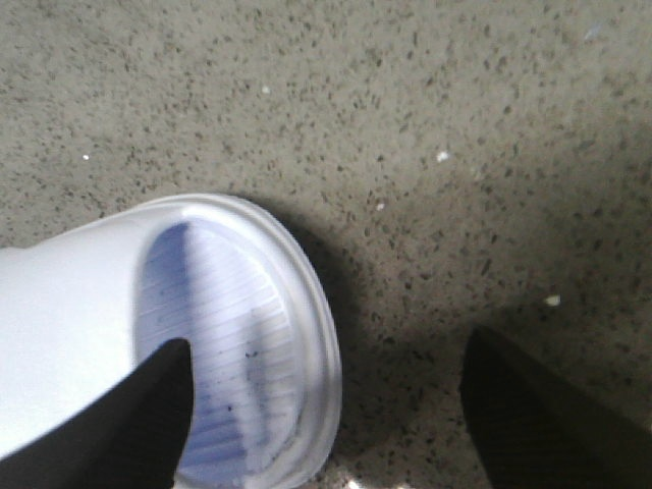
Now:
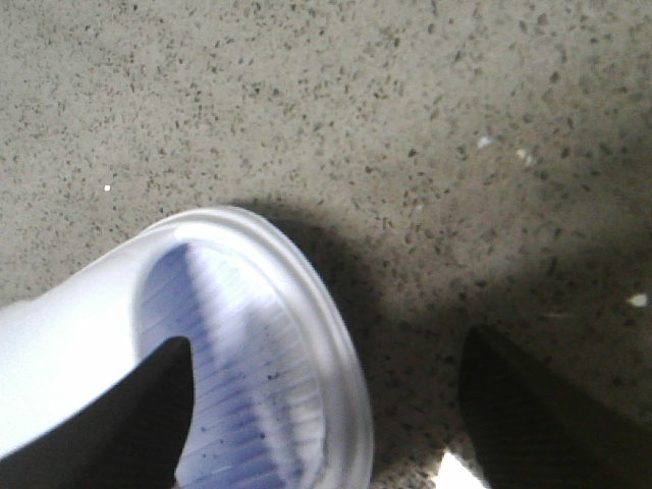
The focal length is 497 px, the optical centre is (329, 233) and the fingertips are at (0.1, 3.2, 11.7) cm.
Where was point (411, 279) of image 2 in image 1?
[365, 267]
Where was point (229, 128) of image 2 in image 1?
[216, 117]
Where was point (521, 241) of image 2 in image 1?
[462, 243]
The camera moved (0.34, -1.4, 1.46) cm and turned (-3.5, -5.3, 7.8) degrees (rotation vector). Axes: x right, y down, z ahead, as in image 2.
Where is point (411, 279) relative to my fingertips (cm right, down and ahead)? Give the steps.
Same point in image 1: (365, 267)
Lens distortion: small
With the camera's turn undone = (365, 267) rotated by (3.5, 5.3, -7.8) degrees = (414, 228)
Disparity in y = 228 - 279 = -51 px
Pixels from centre = 228 - 233 = -5 px
Depth = (focal length * move down - pixels from centre * move ahead) / disparity = (497 * (-1.4) - (-5) * 1.46) / (-51) = (-695.8 - (-7.3)) / (-51) = -688.5 / (-51) = 13.5 cm
Right of the camera = (x - centre x) * depth / focal length = (411 - 329) * 13.5 / 497 = 2.2 cm
Down from the camera = (y - centre y) * depth / focal length = (279 - 233) * 13.5 / 497 = 1.2 cm
From the fingertips = (right, down, depth) - fingertips = (2.2, 1.2, 13.5) - (0.1, 3.2, 11.7) = (2.1, -2.0, 1.8) cm
Between the fingers? no
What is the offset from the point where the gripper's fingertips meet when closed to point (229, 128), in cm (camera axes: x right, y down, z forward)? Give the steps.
Same point in image 1: (216, 117)
Lens distortion: small
With the camera's turn undone = (216, 117) rotated by (3.5, 5.3, -7.8) degrees = (245, 100)
Disparity in y = 100 - 128 = -28 px
Pixels from centre = 100 - 233 = -133 px
Depth = (focal length * move down - pixels from centre * move ahead) / disparity = (497 * (-1.4) - (-133) * 1.46) / (-28) = (-695.8 - (-194.18)) / (-28) = -501.62 / (-28) = 17.9 cm
Right of the camera = (x - centre x) * depth / focal length = (229 - 329) * 17.9 / 497 = -3.6 cm
Down from the camera = (y - centre y) * depth / focal length = (128 - 233) * 17.9 / 497 = -3.8 cm
From the fingertips = (right, down, depth) - fingertips = (-3.6, -3.8, 17.9) - (0.1, 3.2, 11.7) = (-3.7, -7.0, 6.2) cm
Between the fingers? no
